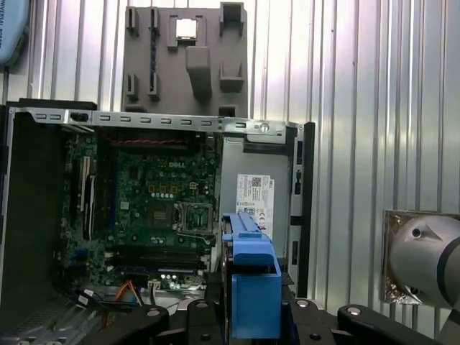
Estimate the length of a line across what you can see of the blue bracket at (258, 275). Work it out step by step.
Actual span ~ 2.1 cm
Edge pixels: (232, 278), (280, 273)
Span in the image = sqrt((280 - 232)**2 + (278 - 273)**2) = 48 px
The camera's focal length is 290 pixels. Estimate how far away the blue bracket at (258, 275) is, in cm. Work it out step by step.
Distance from the camera = focal length * actual span / span in the image = 290 * 2.1 / 48 = 12.7 cm
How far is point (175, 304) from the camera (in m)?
0.458
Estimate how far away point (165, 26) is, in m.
0.478
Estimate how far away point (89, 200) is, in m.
0.388
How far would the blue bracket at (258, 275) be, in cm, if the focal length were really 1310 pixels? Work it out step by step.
Distance from the camera = focal length * actual span / span in the image = 1310 * 2.1 / 48 = 57.3 cm
